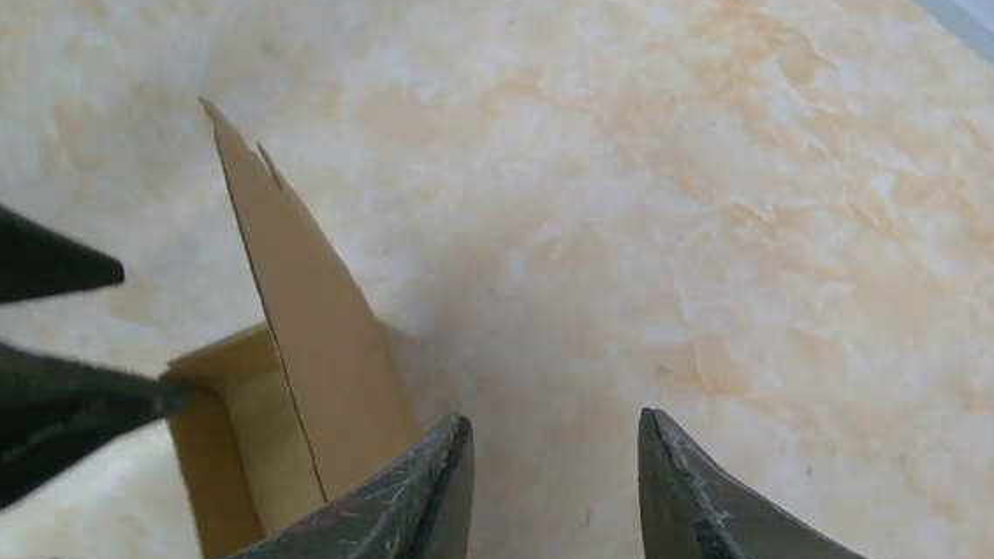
Projected onto the approach axis, the distance from the fingertips to the box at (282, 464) comes to 11 cm.
Taken left-right from the claw, the box is located 15 cm left.
